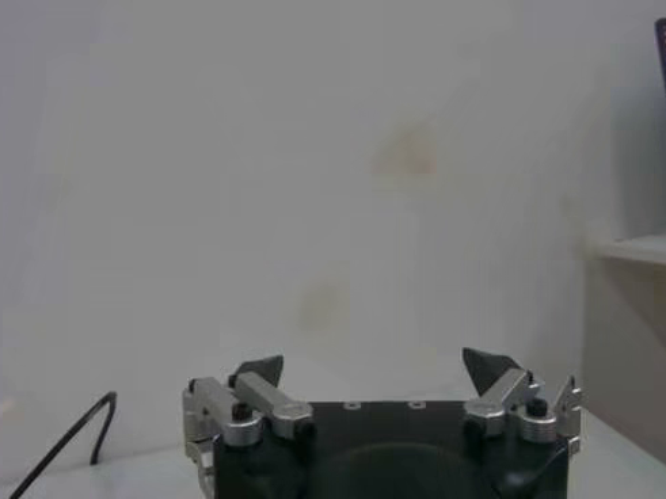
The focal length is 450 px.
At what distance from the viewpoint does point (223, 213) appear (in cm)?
58.0

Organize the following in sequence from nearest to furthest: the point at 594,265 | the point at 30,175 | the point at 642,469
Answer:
the point at 642,469 → the point at 30,175 → the point at 594,265

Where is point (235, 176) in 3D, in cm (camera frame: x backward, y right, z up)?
(-57.8, -12.4, 9.2)

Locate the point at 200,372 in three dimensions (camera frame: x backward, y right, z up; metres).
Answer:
(-0.589, -0.173, -0.161)

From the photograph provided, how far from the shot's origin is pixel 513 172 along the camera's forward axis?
61.4cm

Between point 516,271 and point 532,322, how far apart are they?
7.8cm

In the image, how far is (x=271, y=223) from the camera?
58.6 cm

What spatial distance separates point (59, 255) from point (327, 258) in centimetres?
34.2

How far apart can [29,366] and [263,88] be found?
467 millimetres

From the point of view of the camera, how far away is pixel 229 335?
589mm

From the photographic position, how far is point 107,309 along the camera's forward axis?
58.6 cm

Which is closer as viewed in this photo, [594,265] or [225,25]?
[225,25]

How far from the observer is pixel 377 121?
1.940 ft

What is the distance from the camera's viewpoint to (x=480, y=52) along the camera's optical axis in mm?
601

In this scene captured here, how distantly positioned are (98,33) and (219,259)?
30.8 centimetres

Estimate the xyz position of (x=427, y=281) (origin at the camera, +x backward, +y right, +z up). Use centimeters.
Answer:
(-61.0, 13.1, -4.4)

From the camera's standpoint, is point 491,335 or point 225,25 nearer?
point 225,25

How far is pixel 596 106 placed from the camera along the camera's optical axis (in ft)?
2.038

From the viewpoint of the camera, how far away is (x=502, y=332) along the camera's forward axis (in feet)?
2.049

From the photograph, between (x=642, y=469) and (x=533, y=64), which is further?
(x=533, y=64)

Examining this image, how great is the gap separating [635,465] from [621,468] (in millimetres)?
13

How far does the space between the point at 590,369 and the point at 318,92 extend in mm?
557

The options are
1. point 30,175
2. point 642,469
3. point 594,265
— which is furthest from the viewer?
point 594,265
